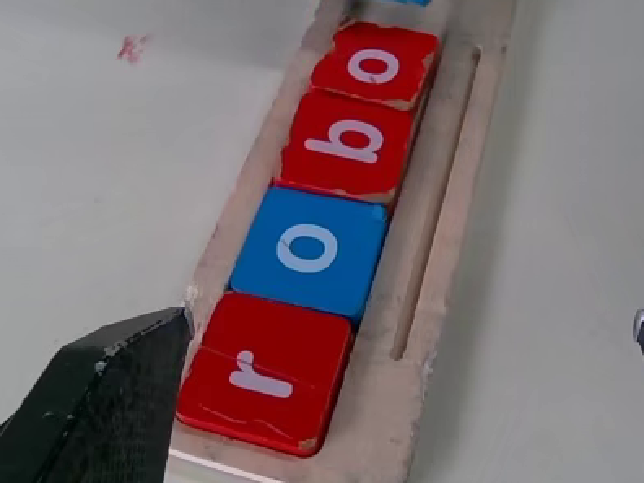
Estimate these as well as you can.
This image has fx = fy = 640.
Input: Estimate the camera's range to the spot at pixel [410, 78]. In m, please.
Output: 0.181
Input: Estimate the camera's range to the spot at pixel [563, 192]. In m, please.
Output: 0.166
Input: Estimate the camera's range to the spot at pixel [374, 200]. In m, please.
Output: 0.160
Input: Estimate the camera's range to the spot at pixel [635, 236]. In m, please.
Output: 0.159
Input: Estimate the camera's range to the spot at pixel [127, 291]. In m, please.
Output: 0.155
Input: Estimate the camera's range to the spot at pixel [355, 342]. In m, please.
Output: 0.143
